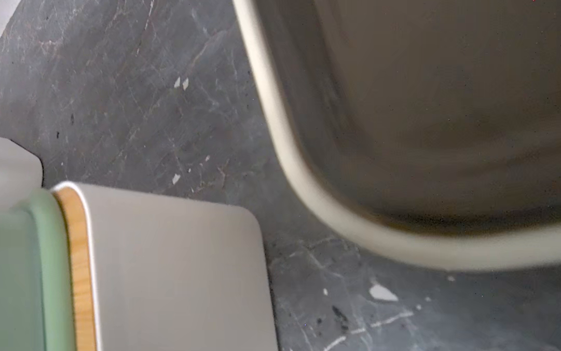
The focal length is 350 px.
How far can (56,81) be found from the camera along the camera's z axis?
29.1cm

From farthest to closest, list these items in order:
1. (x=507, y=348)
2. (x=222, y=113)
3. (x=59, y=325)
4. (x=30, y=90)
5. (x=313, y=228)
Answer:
(x=30, y=90)
(x=222, y=113)
(x=313, y=228)
(x=507, y=348)
(x=59, y=325)

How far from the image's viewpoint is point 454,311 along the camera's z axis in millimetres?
130

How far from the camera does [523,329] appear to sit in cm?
12.2

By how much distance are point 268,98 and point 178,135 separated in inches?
4.97

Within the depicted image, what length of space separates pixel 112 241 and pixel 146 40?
175 millimetres

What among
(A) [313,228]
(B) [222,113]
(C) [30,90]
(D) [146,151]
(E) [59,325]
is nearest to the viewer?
(E) [59,325]

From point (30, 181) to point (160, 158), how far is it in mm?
171

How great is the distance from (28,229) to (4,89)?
386 mm

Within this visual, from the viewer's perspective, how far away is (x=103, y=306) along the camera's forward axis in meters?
0.082

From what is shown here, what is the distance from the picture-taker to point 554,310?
0.392 feet

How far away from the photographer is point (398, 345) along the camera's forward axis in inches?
5.34

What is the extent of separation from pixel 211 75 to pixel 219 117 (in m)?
0.023

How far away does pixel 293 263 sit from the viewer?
0.159 meters

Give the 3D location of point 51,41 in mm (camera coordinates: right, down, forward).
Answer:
(-215, -119, 303)

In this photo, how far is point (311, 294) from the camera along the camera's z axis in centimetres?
15.3

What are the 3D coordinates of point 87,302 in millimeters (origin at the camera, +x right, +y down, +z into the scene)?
(-52, 32, 82)

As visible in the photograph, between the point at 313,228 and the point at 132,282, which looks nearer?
the point at 132,282

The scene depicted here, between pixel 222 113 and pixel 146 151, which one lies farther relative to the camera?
pixel 146 151

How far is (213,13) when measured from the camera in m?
0.200

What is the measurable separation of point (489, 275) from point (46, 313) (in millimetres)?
136

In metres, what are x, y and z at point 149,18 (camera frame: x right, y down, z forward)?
(-0.087, -0.096, 0.229)
